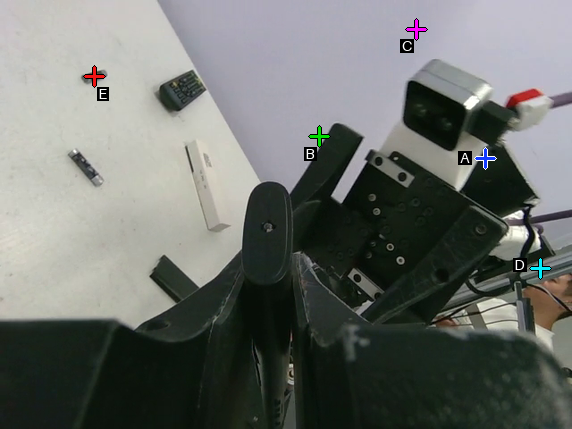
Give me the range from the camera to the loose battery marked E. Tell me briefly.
Approximately 43.4 centimetres.
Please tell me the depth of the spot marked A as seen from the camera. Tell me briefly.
The camera is 25.9 centimetres from the spot marked A.
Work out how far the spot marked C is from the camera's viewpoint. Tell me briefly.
About 67.5 centimetres from the camera.
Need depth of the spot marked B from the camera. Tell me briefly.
About 77.4 centimetres from the camera.
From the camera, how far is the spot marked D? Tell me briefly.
The camera is 70.5 centimetres from the spot marked D.
